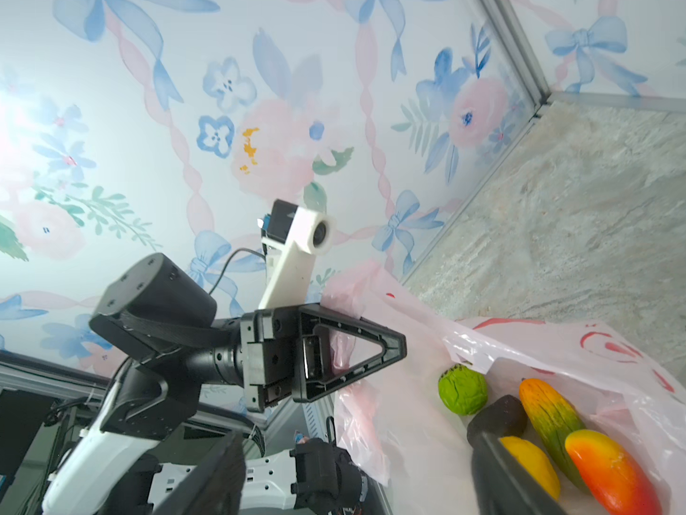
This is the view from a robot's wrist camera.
Which side of the mango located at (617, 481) is its near side to the gripper, right or left, as the camera sees it?
Left

For someone standing behind the camera and looking the same way, is the mango to their right or left?
Right

To move the long fruit located at (554, 418) off the picture by the shortest route, should it be slid left or right?
Right

